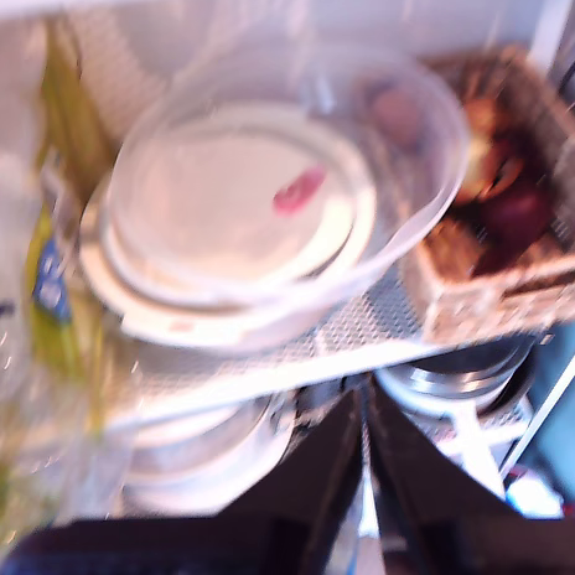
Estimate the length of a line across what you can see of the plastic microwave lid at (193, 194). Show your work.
Real size ≈ 20.2 cm
Edges: (108, 196), (349, 191)
Size in the image = √((349 - 108)² + (196 - 191)²) = 241 px
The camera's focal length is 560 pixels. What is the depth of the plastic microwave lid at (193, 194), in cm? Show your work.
Depth = focal length · real size / size in the image = 560 · 20.2 / 241 = 46.9 cm
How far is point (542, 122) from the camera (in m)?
0.582
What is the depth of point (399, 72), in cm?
55.2
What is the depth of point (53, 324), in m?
0.420
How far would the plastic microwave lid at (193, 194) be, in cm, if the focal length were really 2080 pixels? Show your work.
Depth = focal length · real size / size in the image = 2080 · 20.2 / 241 = 174.3 cm
